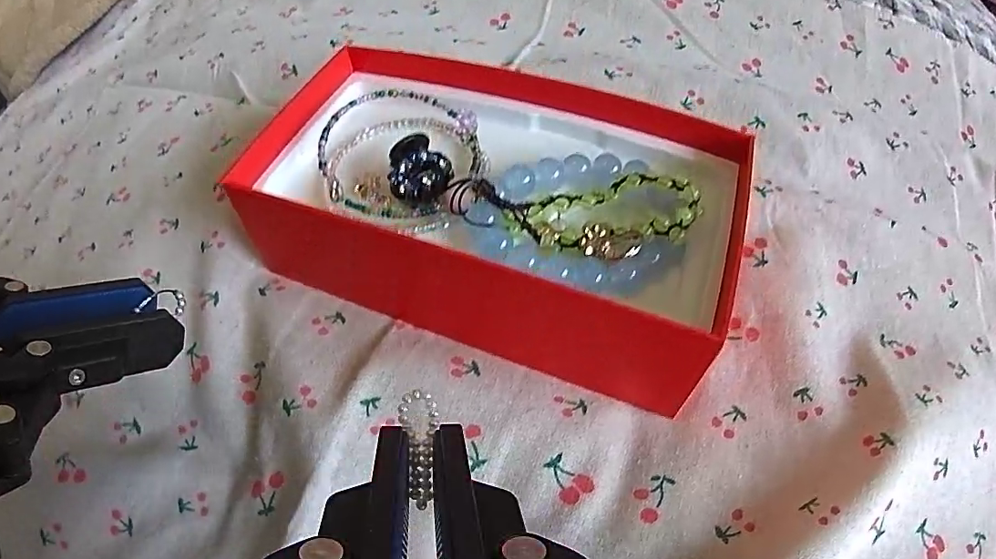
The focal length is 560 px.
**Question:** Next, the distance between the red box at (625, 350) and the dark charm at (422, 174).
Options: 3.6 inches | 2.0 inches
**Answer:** 3.6 inches

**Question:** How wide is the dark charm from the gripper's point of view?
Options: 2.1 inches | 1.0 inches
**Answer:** 1.0 inches

